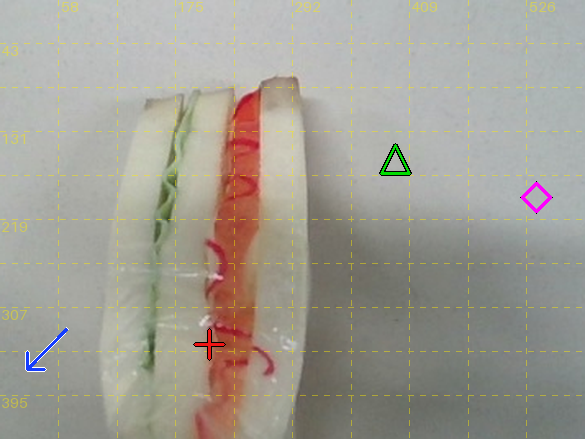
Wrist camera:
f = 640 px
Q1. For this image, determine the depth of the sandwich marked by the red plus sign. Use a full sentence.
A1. In camera coordinates, the sandwich marked by the red plus sign has a depth of 133 millimetres.

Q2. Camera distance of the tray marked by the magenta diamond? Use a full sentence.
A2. The tray marked by the magenta diamond lies at roughly 214 millimetres from the camera.

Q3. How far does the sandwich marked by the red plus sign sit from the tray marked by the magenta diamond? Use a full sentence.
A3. The Euclidean distance from the tray marked by the magenta diamond to the sandwich marked by the red plus sign measures 130 millimetres.

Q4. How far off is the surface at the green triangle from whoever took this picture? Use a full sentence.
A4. Measured from the camera, the surface at the green triangle is 211 millimetres away.

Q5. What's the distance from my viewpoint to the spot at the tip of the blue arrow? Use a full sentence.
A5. Along the camera's viewing axis, the spot at the tip of the blue arrow is 226 millimetres out.

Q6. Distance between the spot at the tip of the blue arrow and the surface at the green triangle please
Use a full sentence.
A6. The segment joining the spot at the tip of the blue arrow and the surface at the green triangle has a length of 152 millimetres.

